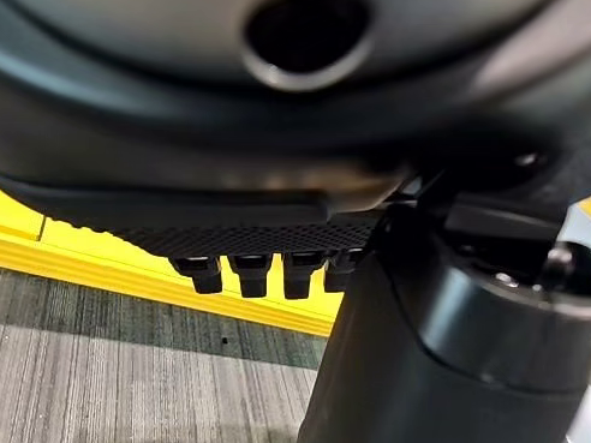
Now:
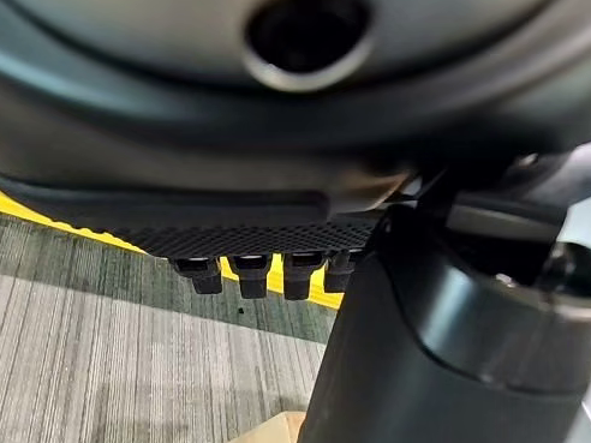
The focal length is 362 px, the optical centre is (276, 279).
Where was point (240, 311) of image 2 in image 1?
[224, 341]
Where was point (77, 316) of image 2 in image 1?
[52, 358]
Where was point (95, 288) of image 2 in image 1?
[71, 328]
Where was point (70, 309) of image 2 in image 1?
[44, 351]
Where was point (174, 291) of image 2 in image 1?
[155, 324]
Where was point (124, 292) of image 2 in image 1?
[102, 329]
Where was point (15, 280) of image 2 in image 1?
out of view
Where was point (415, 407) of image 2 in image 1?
on the gripper
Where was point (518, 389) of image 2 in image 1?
on the gripper
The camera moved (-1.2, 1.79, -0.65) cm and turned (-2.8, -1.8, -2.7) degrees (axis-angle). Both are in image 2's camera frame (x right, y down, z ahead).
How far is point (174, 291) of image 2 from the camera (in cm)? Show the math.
In image 1: (155, 324)
Lens distortion: small
Corrected for the turn = (155, 324) rotated by (2.8, 1.8, 2.7) degrees = (166, 300)
Disparity in y = 300 - 291 = 9 px, too small to triangulate
Estimated depth ~ 65.2 cm
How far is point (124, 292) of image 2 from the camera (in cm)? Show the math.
In image 1: (102, 329)
Lens distortion: small
Corrected for the turn = (102, 329) rotated by (2.8, 1.8, 2.7) degrees = (115, 303)
Disparity in y = 303 - 292 = 11 px
Pixels from centre = 303 - 279 = 24 px
Depth = (focal length * move down - pixels from centre * move ahead) / disparity = (362 * 1.79 - 24 * (-0.65)) / 11 = (647.98 - (-15.6)) / 11 = 663.58 / 11 = 60.3 cm
